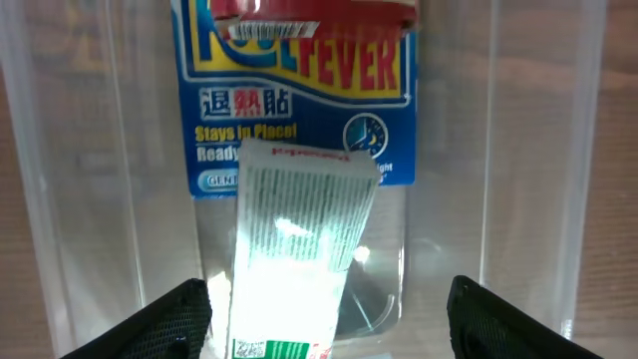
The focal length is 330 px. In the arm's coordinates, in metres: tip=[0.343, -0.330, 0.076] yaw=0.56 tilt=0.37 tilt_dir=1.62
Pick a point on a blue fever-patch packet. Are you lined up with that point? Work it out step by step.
Blue fever-patch packet: at (298, 110)
Spot straight below the gripper: (304, 258)
Gap right in the picture ≈ 0.000 m
Gap up in the picture ≈ 0.057 m
Picture right, in the arm's axes = (cos(yaw), sin(yaw)) = (cos(0.56), sin(0.56)) = (0.847, 0.531)
Picture up, in the arm's axes = (-sin(yaw), cos(yaw)) = (-0.531, 0.847)
Move = gap right × picture right + gap up × picture up = 0.000 × (0.847, 0.531) + 0.057 × (-0.531, 0.847) = (-0.030, 0.048) m
New position = tip + move = (0.343, -0.330) + (-0.030, 0.048) = (0.313, -0.282) m
Distance to move = √((-0.030)² + 0.048²) = 0.057 m
Lined up (within 0.02 m)? 0.057 ≥ 0.02, so no
